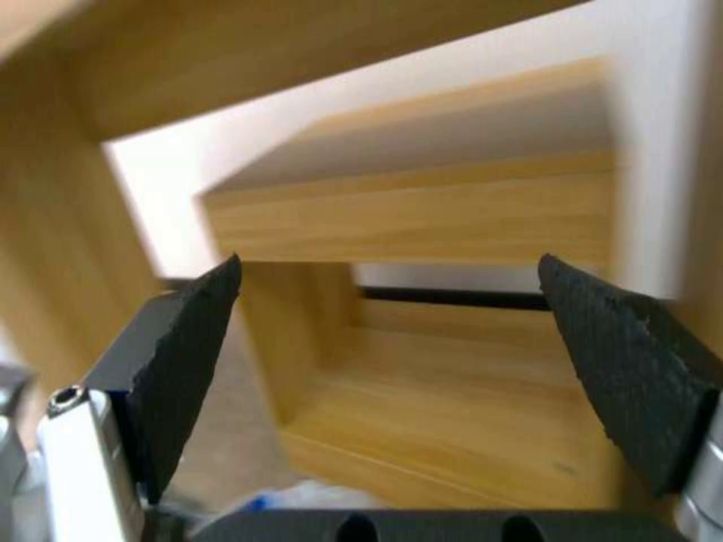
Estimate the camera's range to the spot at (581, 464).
545 mm
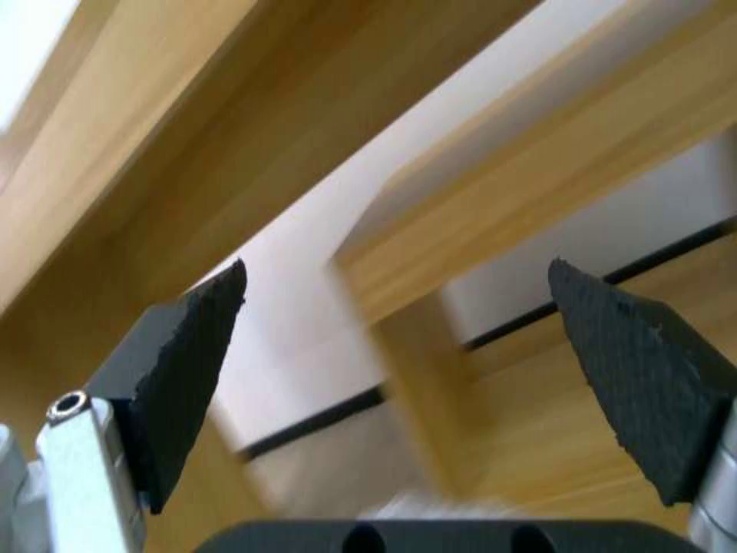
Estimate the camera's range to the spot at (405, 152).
884 mm
